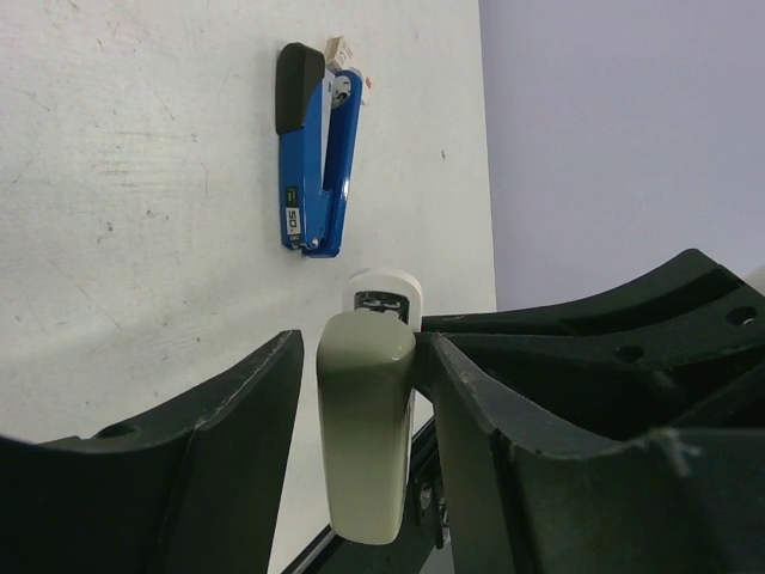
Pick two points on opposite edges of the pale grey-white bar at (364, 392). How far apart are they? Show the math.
True span ≈ 10.1 cm
Endpoints: (352, 540), (375, 270)
Apparent span = √((375 − 352)² + (540 − 270)²) = 271 px
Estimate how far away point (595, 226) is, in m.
0.733
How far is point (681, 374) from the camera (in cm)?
14.5
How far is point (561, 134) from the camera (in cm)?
72.6
